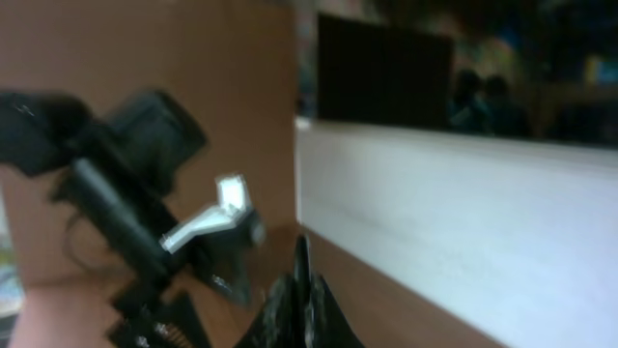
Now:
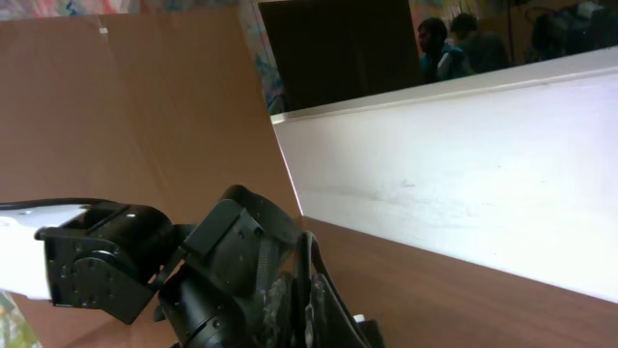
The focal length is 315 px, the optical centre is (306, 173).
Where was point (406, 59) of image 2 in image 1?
[435, 102]
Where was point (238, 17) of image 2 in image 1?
[294, 19]
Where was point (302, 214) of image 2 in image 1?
[300, 221]
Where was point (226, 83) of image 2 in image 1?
[265, 76]
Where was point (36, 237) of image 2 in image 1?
moved
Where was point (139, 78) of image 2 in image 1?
[187, 49]
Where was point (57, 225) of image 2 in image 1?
moved
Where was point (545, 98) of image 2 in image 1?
[567, 180]
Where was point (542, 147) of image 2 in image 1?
[552, 224]
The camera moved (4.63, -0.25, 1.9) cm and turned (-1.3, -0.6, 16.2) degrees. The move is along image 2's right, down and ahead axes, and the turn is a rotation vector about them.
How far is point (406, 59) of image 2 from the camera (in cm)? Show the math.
In image 1: (435, 102)
Lens distortion: small
With the camera's turn undone = (435, 102) rotated by (1.3, 0.6, -16.2) degrees = (413, 60)
Parallax in x = 413 − 406 = 7 px, too small to triangulate
Depth ≈ 147.8 cm
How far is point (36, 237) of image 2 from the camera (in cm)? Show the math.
In image 1: it moved, so can't triangulate
Depth ≈ 20.4 cm
